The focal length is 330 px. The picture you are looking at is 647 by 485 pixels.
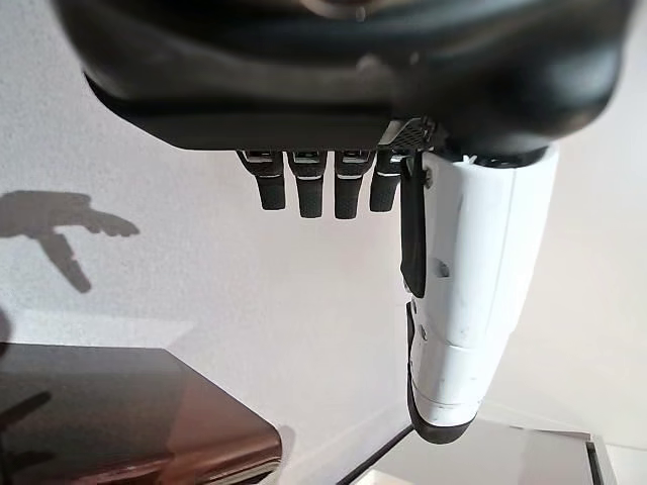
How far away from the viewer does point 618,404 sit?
1.256 metres

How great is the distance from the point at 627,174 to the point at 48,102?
5.494ft

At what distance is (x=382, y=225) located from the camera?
4.586 feet

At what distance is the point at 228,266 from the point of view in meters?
0.797

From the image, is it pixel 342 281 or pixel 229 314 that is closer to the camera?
pixel 229 314

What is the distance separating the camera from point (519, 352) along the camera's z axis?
4.691ft

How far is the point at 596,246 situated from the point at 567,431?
0.787 meters

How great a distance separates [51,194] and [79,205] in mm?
41

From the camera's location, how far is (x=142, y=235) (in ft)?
2.118

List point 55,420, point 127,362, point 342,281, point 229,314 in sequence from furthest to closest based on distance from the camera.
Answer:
1. point 342,281
2. point 229,314
3. point 127,362
4. point 55,420

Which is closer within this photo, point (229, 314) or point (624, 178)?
point (229, 314)

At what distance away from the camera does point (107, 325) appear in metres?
0.585

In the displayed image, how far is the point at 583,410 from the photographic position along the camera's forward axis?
1.321 meters

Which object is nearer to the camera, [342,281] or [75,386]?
[75,386]

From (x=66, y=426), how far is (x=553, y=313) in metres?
1.562

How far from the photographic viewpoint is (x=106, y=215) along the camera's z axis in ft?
1.966

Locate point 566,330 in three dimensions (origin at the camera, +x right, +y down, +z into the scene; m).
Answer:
(0.953, 0.371, 1.326)

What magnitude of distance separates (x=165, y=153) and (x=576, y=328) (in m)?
1.565

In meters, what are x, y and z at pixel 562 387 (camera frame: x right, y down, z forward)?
(0.957, 0.614, 1.354)

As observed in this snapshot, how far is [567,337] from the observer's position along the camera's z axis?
4.352ft

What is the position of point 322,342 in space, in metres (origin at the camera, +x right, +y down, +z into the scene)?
(-0.029, 0.328, 1.045)

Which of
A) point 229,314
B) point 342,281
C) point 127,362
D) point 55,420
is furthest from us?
point 342,281

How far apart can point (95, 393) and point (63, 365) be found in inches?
4.27
